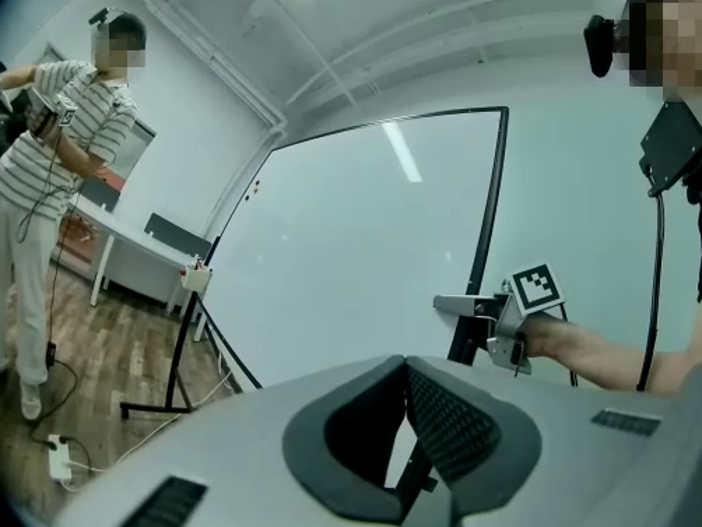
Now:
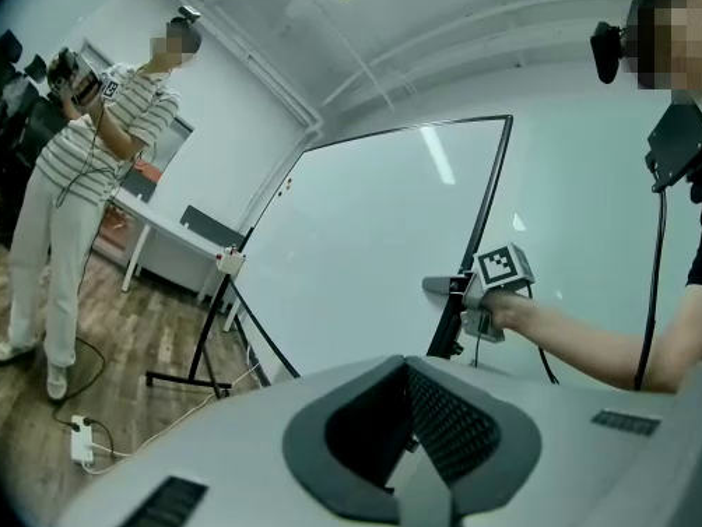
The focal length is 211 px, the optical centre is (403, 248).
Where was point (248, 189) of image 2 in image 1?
[212, 193]
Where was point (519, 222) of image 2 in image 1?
hidden
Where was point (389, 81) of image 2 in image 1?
[352, 79]
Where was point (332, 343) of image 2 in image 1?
[278, 346]
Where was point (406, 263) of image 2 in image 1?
[343, 262]
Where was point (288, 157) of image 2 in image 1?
[253, 158]
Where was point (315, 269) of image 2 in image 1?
[264, 272]
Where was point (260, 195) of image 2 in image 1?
[225, 198]
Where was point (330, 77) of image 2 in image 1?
[294, 76]
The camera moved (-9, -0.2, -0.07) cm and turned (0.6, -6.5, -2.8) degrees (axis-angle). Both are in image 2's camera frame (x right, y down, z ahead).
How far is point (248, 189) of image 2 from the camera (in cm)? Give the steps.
Match in image 1: (212, 193)
Lens distortion: too large to triangulate
Depth by eye ≈ 216.2 cm
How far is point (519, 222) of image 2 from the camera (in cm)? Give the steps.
Match in image 1: hidden, so can't triangulate
Depth by eye ≈ 70.3 cm
